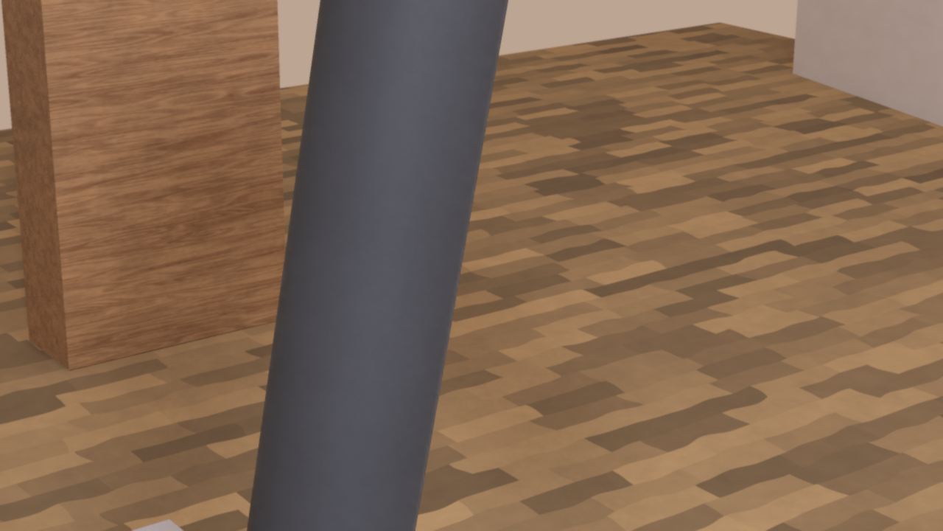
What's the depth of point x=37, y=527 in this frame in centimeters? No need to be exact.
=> 266
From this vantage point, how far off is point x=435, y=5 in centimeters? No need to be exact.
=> 59
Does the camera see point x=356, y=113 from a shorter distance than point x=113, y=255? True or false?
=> true
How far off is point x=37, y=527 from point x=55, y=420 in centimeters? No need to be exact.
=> 41
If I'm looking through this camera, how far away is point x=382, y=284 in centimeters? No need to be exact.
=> 63
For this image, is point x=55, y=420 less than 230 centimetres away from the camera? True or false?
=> false
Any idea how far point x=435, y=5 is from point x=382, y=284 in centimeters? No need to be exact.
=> 10
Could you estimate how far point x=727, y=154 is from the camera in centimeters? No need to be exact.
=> 479
